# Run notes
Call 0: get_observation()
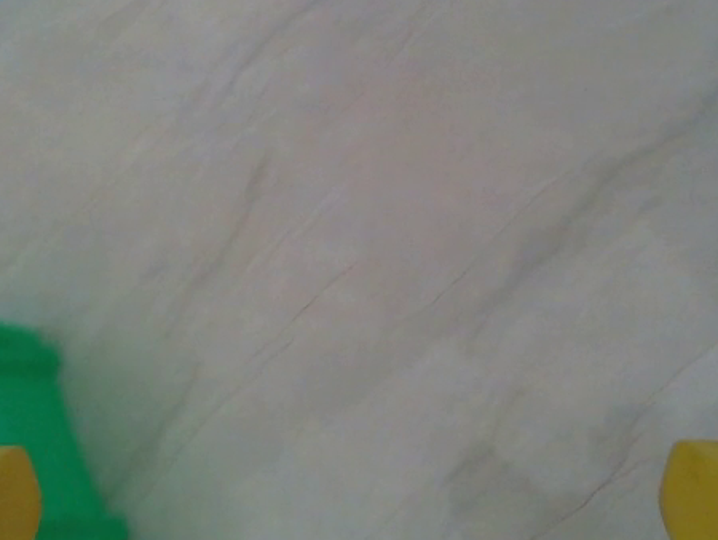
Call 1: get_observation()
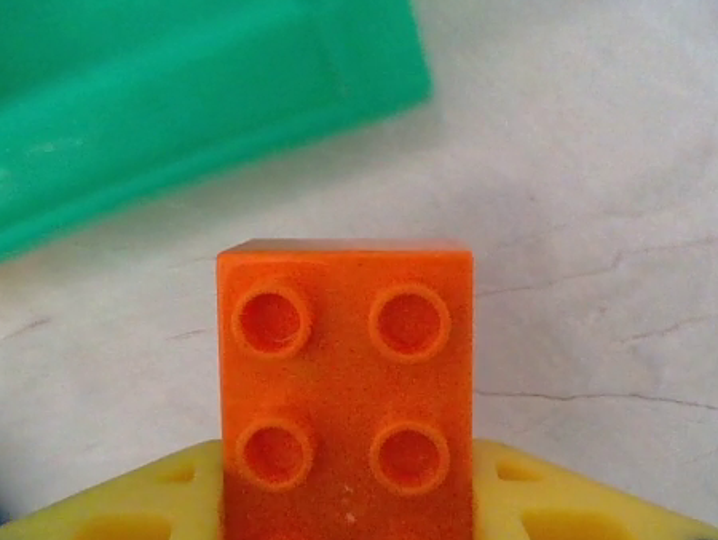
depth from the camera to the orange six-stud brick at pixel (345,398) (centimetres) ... 7.5
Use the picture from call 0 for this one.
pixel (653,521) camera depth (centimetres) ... 19.9
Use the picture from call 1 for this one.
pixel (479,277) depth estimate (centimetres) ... 13.7
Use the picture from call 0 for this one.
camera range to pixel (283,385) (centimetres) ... 25.6
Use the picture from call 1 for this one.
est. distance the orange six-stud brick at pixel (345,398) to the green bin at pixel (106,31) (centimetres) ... 11.7
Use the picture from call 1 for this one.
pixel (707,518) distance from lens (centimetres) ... 13.2
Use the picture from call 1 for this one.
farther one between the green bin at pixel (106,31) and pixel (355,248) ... green bin at pixel (106,31)
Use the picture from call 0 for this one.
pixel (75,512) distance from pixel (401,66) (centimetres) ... 23.1
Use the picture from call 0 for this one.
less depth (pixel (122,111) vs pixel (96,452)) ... pixel (96,452)
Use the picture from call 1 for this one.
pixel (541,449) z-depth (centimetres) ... 13.7
